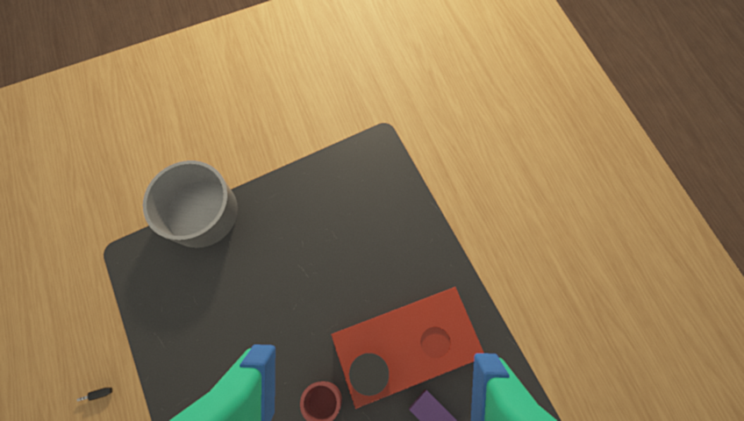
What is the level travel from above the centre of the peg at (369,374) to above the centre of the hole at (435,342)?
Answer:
approximately 0.079 m
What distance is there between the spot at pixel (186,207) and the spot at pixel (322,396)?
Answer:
approximately 0.292 m
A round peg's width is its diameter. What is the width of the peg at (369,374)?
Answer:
approximately 0.040 m
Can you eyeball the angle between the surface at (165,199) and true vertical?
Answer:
approximately 4°
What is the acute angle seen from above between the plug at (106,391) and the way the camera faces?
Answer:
approximately 78°
